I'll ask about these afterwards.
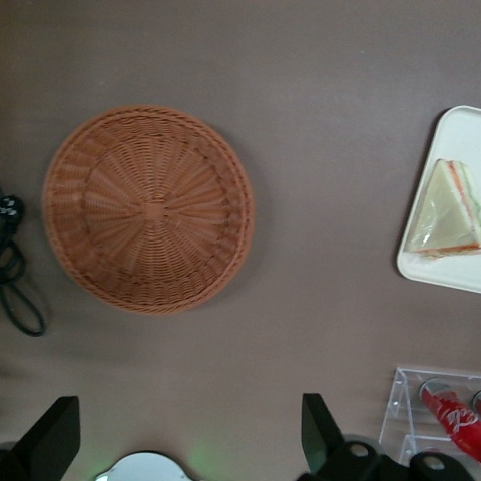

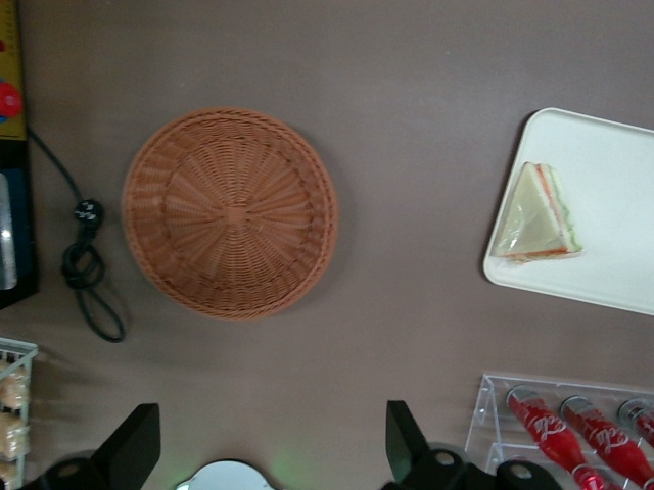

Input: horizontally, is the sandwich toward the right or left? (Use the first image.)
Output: right
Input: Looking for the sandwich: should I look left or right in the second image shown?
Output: right
